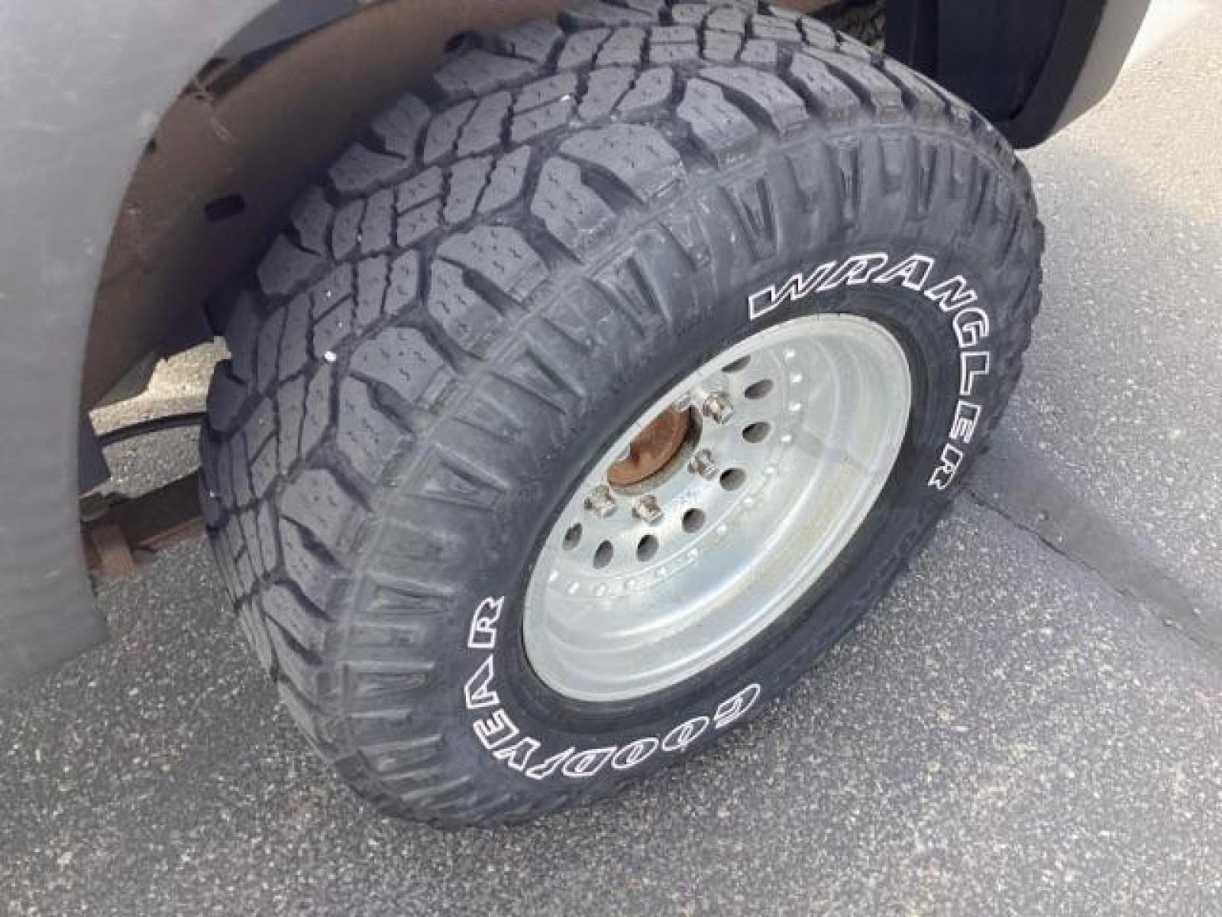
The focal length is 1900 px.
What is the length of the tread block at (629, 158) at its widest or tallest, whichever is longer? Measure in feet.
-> 0.3 ft
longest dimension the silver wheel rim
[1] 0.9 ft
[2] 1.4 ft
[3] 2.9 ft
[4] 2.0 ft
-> [2]
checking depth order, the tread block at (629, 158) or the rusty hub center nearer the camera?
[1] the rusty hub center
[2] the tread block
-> [2]
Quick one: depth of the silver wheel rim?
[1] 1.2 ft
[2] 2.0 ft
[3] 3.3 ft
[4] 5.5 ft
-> [4]
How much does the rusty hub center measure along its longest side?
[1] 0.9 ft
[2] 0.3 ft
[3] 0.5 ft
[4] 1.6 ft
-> [2]
